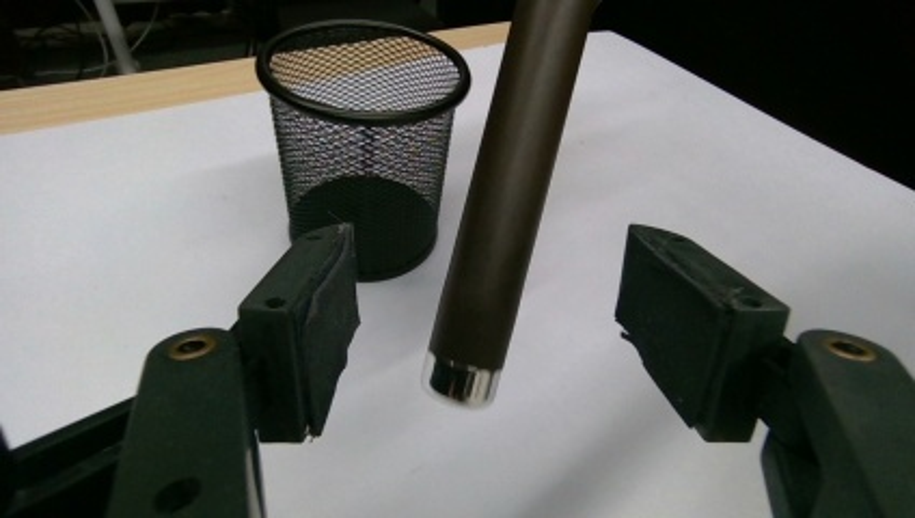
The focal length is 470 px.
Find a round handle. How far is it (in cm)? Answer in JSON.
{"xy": [501, 216], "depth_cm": 10.3}
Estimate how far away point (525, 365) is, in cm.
22.4
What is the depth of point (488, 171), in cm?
10.5
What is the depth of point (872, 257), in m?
0.323
